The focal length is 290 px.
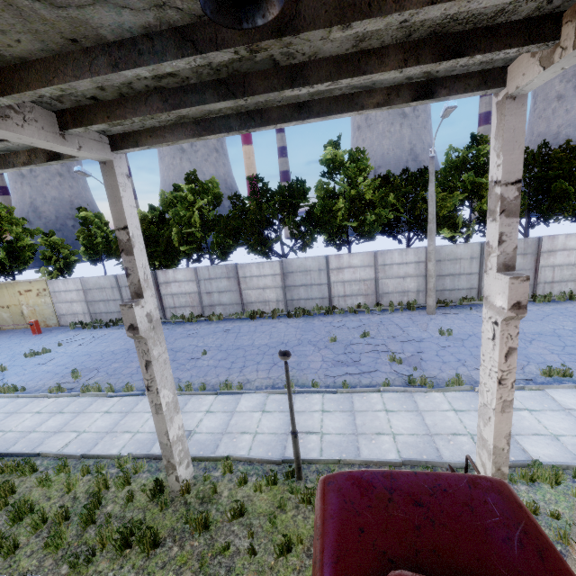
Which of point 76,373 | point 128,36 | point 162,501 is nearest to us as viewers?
point 128,36

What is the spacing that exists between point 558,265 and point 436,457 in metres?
16.4

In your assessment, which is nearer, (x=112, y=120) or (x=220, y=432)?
(x=112, y=120)

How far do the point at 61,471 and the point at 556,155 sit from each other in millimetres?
29421

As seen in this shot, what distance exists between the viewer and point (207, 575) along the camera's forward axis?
5.27 m

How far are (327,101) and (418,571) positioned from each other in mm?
5688

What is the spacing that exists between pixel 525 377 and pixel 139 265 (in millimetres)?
12450

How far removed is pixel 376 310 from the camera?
18.2 metres

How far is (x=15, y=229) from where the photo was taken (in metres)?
26.6

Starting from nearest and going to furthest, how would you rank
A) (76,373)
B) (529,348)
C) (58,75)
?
1. (58,75)
2. (529,348)
3. (76,373)

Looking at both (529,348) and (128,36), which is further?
(529,348)

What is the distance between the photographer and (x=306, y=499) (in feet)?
21.0

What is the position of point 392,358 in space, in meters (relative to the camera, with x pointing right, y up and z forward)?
(4.34, -2.92, 11.92)

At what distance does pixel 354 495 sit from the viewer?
2.53 meters

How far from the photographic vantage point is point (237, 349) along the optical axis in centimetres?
1484

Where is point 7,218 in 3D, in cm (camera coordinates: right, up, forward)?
(-2578, 641, 2648)

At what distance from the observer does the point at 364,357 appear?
12.6 m

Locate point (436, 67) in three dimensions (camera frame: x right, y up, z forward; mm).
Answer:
(1876, 2783, 3627)

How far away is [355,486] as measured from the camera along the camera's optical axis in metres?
2.61

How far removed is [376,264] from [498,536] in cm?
1690

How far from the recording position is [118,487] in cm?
729

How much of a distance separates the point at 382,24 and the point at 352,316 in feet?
52.3

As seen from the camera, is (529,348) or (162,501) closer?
(162,501)
